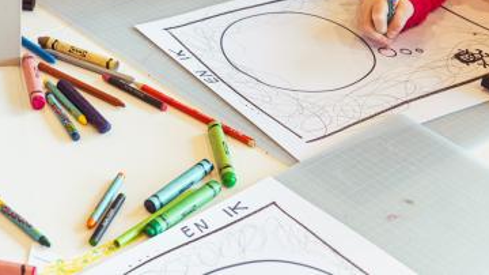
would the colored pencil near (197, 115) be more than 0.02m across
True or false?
False
